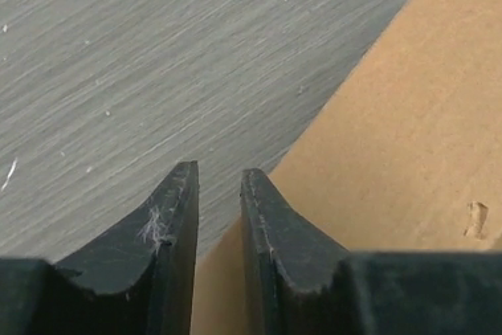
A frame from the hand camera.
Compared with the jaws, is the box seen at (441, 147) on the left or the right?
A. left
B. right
B.
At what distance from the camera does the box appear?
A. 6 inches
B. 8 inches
A.
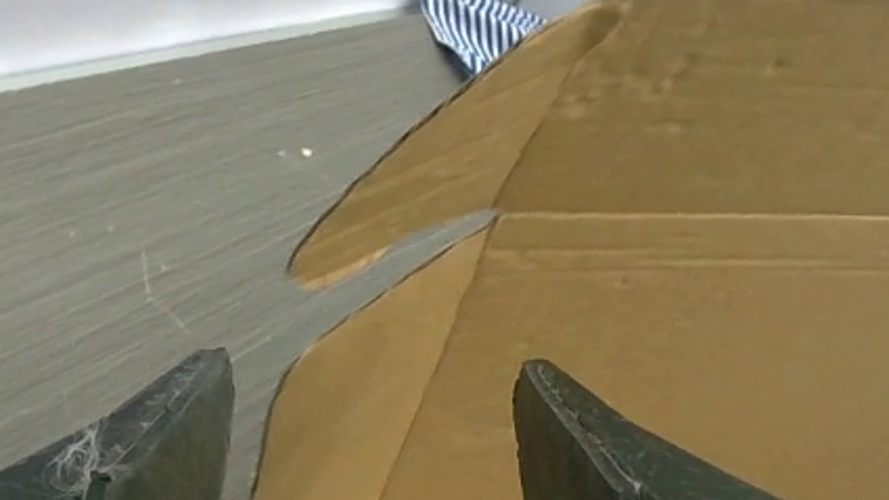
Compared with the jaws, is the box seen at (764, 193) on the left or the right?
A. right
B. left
A.
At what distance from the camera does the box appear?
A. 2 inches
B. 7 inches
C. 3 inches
B.
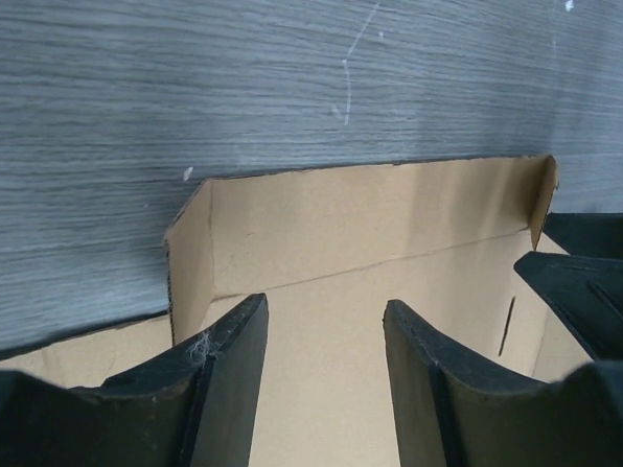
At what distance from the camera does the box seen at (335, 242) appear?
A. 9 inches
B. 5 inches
A.
